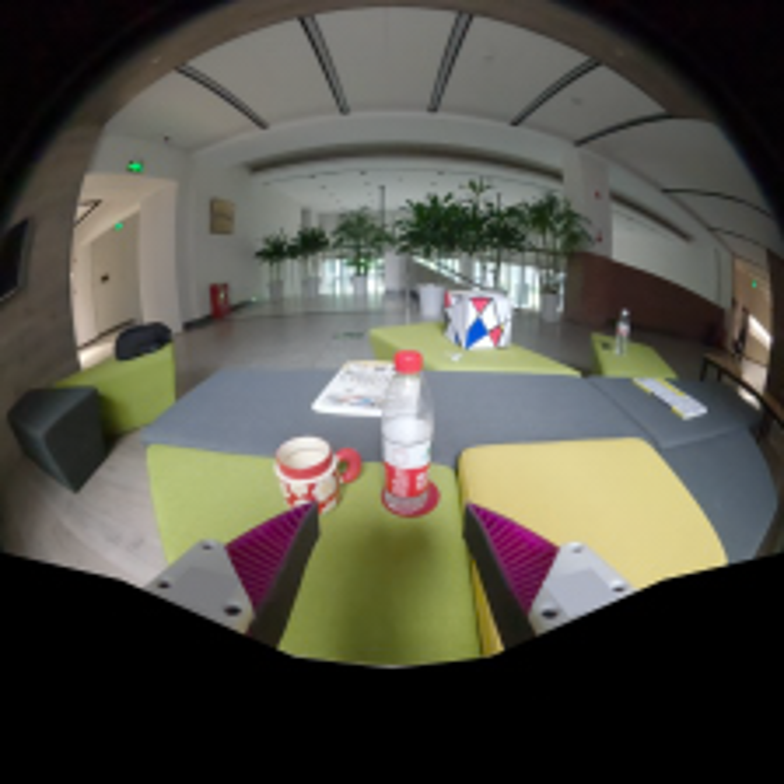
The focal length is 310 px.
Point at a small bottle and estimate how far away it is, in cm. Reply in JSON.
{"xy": [407, 414], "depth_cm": 34.9}
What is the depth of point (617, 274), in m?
3.763
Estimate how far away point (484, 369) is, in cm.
98.8
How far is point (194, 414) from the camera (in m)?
0.690
